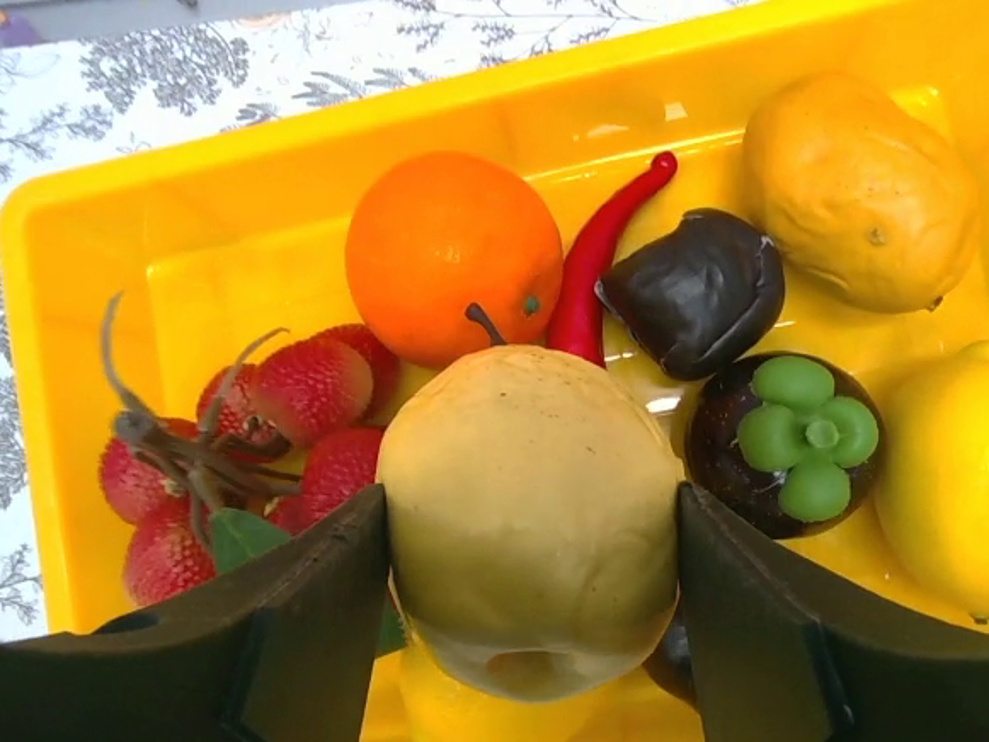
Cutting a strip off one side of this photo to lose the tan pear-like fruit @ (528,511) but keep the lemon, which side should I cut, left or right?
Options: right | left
left
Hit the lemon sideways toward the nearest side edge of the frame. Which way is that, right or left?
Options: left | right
right
